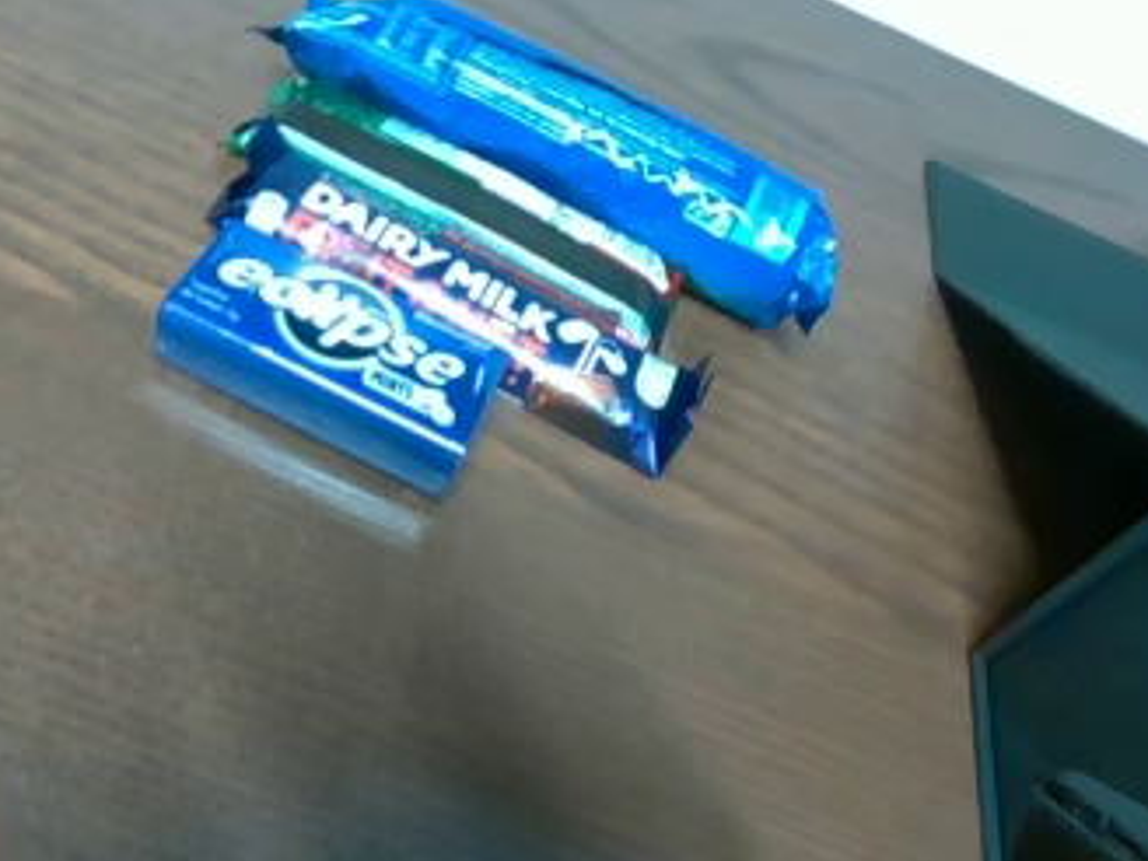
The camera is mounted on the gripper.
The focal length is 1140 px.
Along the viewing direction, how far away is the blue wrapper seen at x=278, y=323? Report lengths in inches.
10.5 inches.
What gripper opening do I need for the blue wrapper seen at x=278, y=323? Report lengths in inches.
My estimate is 1.6 inches.
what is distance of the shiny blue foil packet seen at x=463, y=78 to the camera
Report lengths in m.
I'd estimate 0.327 metres.
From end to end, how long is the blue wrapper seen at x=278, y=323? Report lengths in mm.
Approximately 77 millimetres.
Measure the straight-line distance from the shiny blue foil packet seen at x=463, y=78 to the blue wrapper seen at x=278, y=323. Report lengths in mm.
About 106 millimetres.
